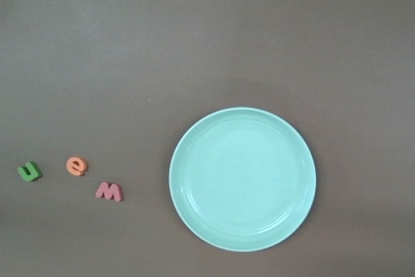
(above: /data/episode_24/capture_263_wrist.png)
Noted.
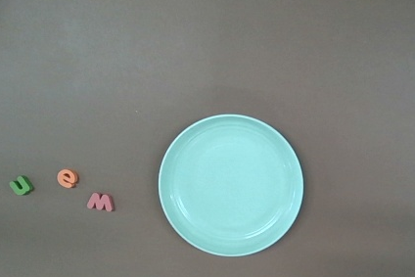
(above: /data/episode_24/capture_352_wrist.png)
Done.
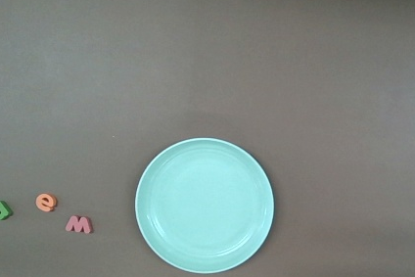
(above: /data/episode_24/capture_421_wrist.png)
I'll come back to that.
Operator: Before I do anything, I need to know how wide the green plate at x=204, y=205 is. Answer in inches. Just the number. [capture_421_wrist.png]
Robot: 7.9
